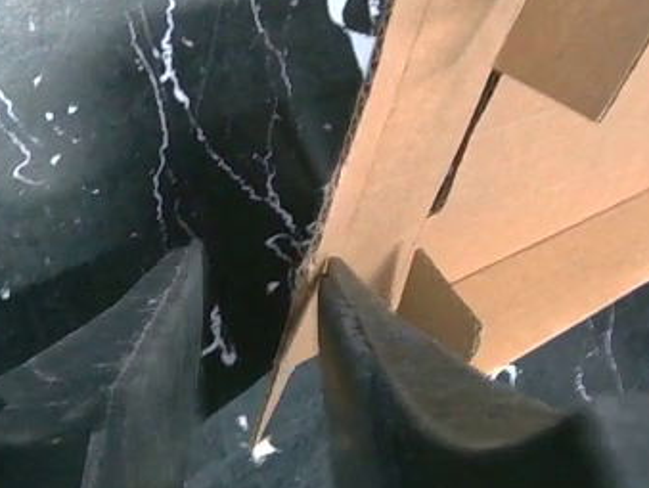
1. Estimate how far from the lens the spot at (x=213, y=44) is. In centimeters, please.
About 17.3 cm
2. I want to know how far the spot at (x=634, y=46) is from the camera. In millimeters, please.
About 127 mm
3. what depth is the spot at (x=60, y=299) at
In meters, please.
About 0.159 m
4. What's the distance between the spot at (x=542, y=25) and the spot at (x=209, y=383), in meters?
About 0.112 m
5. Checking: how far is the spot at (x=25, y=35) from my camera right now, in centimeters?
About 14.5 cm
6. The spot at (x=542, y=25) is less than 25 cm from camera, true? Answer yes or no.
Yes
